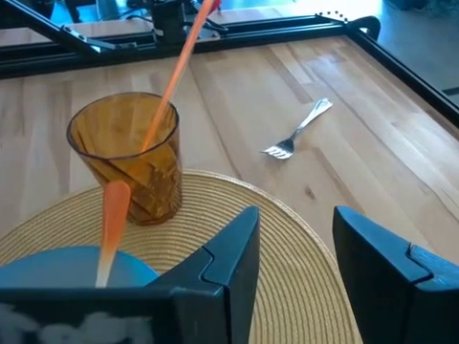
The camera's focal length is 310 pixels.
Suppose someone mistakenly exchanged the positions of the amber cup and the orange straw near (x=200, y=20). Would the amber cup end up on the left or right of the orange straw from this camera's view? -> right
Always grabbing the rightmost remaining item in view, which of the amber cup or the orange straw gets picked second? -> the amber cup
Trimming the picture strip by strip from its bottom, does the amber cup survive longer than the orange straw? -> no
